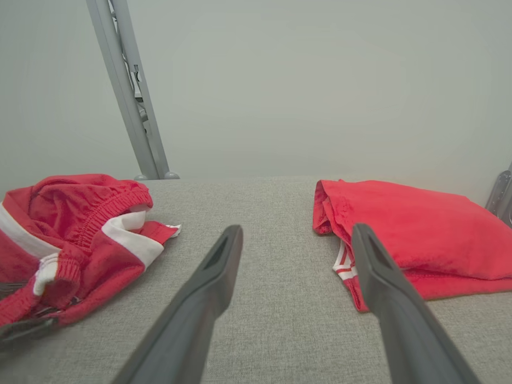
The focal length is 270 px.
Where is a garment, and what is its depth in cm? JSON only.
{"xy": [52, 224], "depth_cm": 20.2}
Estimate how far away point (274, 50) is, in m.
0.583
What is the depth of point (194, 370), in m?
0.063
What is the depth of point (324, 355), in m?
0.176
